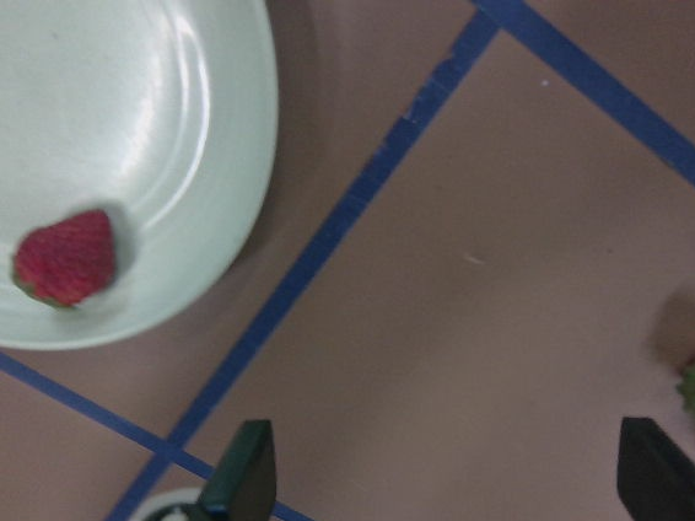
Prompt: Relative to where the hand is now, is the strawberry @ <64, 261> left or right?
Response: Left.

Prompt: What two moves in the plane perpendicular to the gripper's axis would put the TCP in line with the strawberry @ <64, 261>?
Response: 13 centimeters to the left / 4 centimeters up.

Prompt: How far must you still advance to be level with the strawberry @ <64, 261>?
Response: Approximately 5 centimeters.

